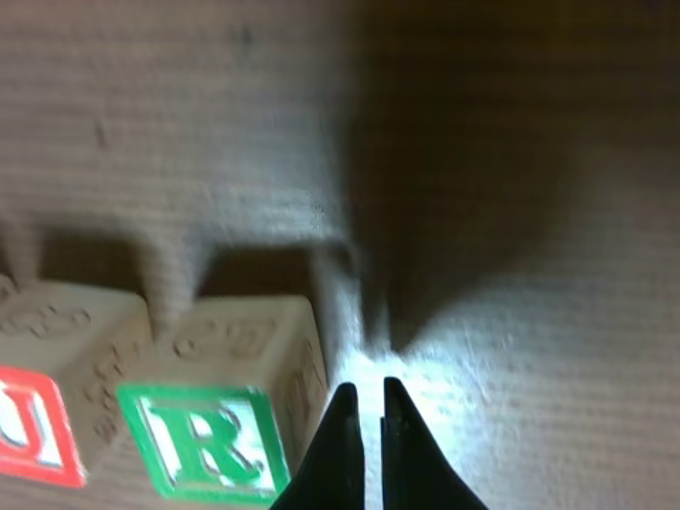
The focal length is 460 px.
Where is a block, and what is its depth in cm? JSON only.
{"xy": [20, 377], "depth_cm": 8.6}
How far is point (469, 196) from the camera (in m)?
0.088
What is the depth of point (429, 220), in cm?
9.2
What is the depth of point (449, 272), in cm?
9.6
